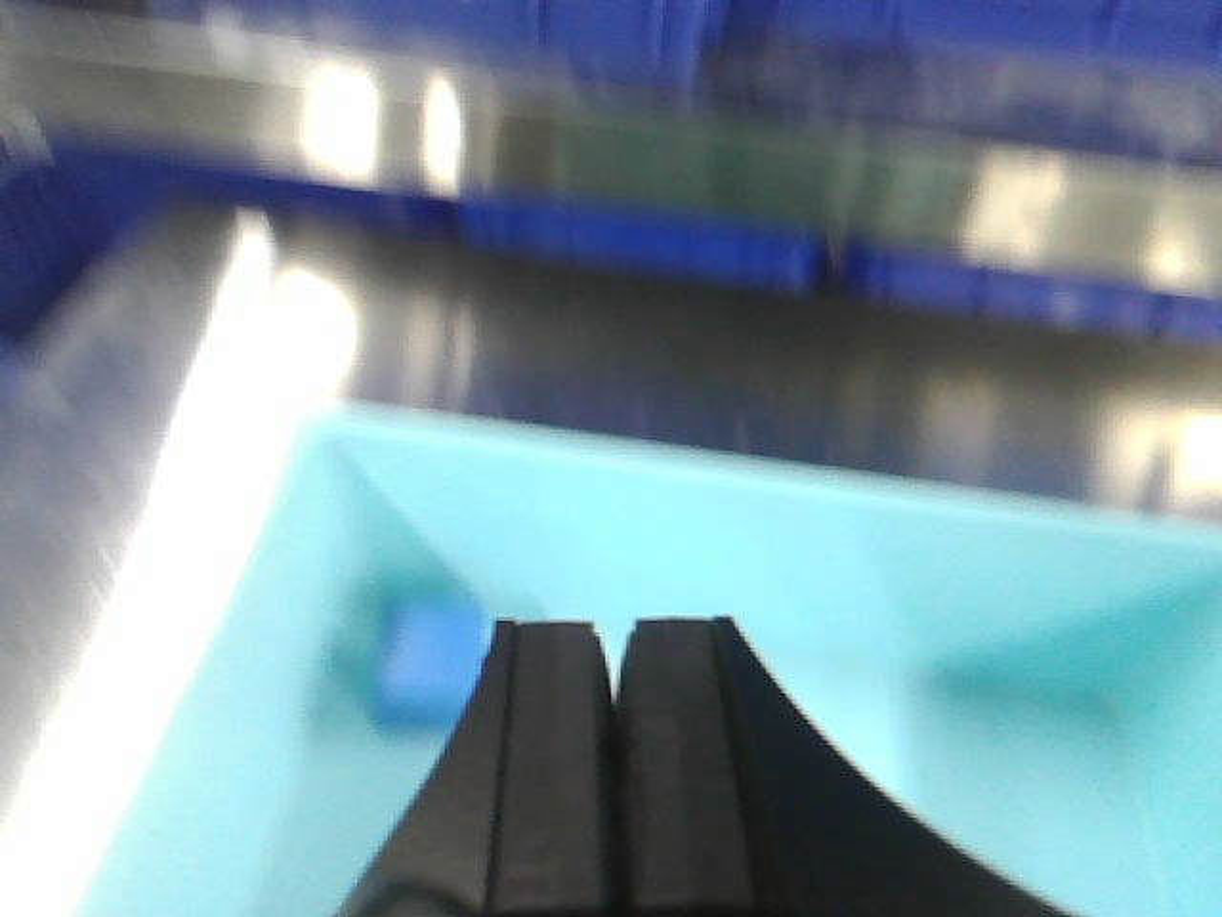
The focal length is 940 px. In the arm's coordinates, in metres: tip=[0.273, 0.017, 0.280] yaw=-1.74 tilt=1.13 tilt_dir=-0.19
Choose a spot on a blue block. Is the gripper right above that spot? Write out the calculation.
Blue block: at (424, 661)
Going straight down, the gripper lands at: (612, 661)
Gap right in the picture ≈ -0.052 m
Gap up in the picture ≈ 0.103 m
Picture right, in the arm's axes = (cos(yaw), sin(yaw)) = (cos(-1.74), sin(-1.74)) = (-0.168, -0.986)
Picture up, in the arm's axes = (-sin(yaw), cos(yaw)) = (0.986, -0.168)
Move = gap right * picture right + gap up * picture up = -0.052 * (-0.168, -0.986) + 0.103 * (0.986, -0.168) = (0.110, 0.034) m
Goal = tip + move = (0.273, 0.017) + (0.110, 0.034) = (0.383, 0.051) m
Distance to move = sqrt(0.110^2 + 0.034^2) = 0.115 m
Lined up (within 0.02 m)? 0.115 >= 0.02, so no
